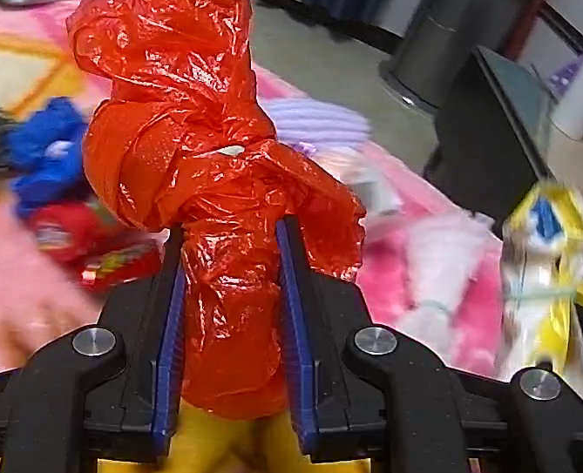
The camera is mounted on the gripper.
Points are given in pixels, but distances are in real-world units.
The Euclidean distance from pixel column 147, row 290 to pixel column 141, row 400 measures 3 cm.
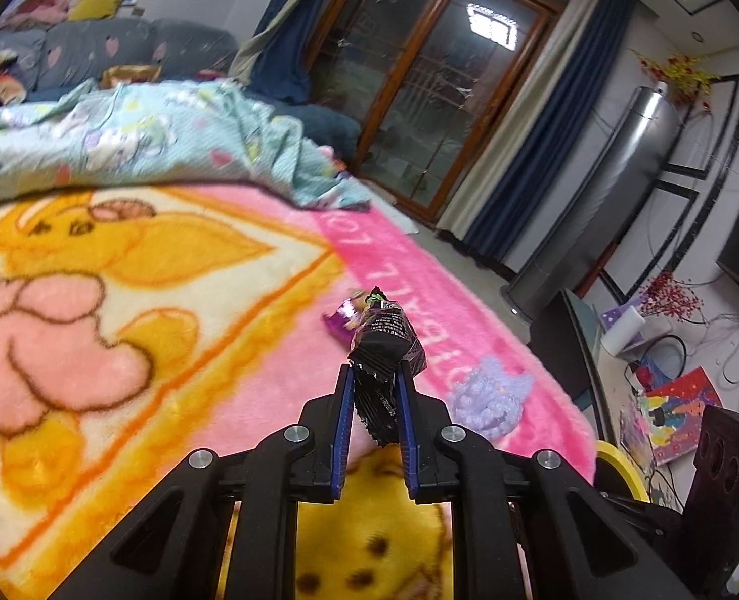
The Euclidean distance from pixel column 431, row 241 to pixel column 326, row 437 measures 209 cm.
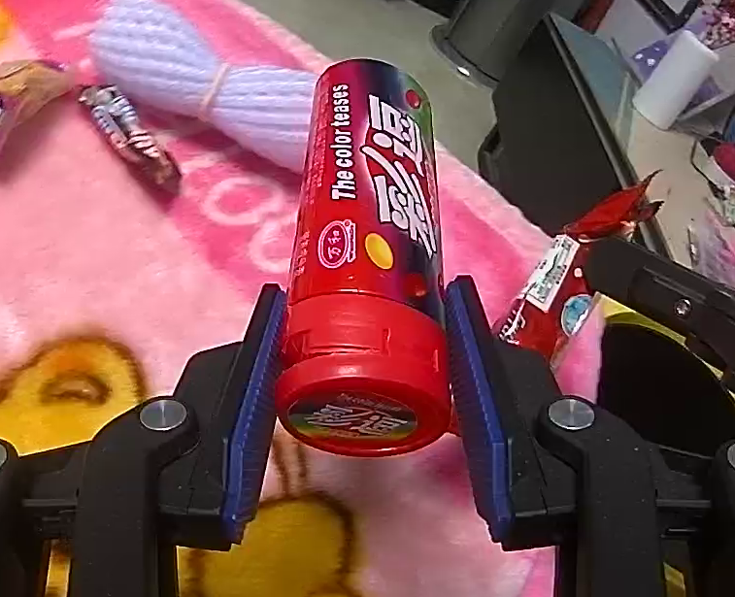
The Euclidean distance from pixel column 305, row 381 to pixel column 161, row 125 measures 21 cm.
